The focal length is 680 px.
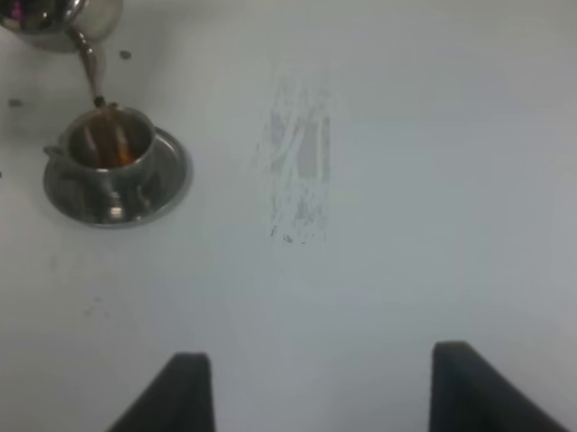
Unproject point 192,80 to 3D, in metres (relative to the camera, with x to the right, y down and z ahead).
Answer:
(-0.077, -0.109, 0.546)

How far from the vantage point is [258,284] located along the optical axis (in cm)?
43.3

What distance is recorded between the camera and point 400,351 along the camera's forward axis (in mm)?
410

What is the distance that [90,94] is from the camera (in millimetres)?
526

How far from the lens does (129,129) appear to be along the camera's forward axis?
461mm

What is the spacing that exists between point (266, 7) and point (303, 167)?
0.635 feet

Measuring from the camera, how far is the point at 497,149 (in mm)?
517

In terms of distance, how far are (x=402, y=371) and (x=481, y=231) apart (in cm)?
12.4

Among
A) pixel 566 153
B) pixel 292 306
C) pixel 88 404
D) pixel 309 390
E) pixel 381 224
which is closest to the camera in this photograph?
pixel 88 404

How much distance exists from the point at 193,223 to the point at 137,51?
0.609ft

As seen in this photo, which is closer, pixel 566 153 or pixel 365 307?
pixel 365 307

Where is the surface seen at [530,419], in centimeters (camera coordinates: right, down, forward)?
(4.0, 3.4, 11.3)

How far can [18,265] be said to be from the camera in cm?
43.3

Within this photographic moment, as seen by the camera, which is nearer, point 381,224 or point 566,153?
point 381,224

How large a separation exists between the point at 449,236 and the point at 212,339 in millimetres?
176

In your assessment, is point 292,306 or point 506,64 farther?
point 506,64

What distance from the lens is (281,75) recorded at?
0.557 m

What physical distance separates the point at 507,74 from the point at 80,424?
53.6 cm

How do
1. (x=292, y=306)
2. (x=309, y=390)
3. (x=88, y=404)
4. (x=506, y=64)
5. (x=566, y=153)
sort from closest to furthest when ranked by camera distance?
(x=88, y=404)
(x=309, y=390)
(x=292, y=306)
(x=566, y=153)
(x=506, y=64)

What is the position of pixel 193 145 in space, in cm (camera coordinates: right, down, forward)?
(-7.1, -5.3, 50.3)

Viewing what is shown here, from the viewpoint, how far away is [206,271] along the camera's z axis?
0.437 m

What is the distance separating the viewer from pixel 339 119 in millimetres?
529

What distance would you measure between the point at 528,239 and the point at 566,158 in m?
0.089
